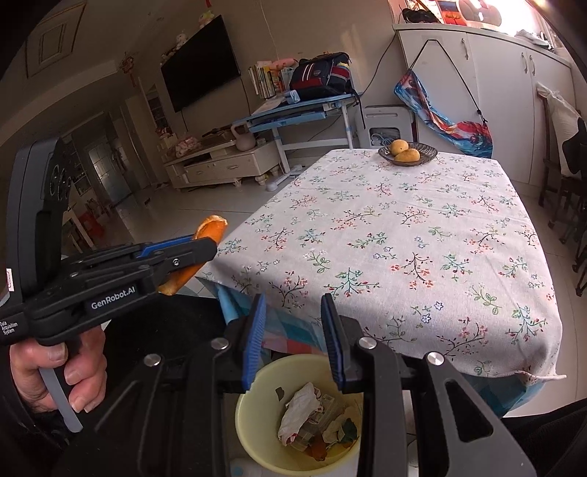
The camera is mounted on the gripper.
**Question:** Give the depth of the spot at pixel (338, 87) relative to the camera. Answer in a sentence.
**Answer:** From the viewpoint of this photo, the spot at pixel (338, 87) is 98.6 cm away.

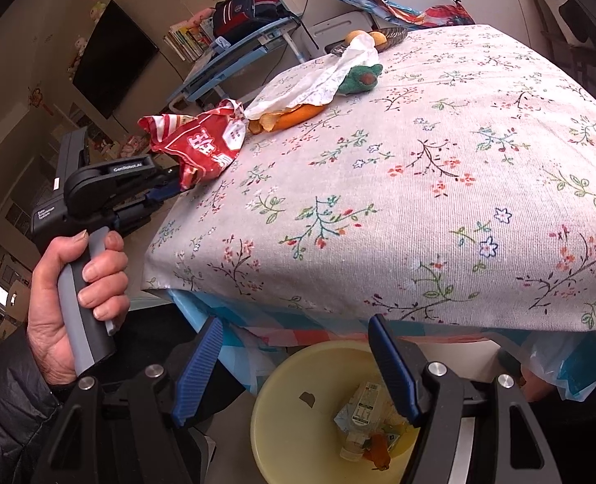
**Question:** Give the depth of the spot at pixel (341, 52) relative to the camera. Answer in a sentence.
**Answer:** From the viewpoint of this photo, the spot at pixel (341, 52) is 37.9 cm away.

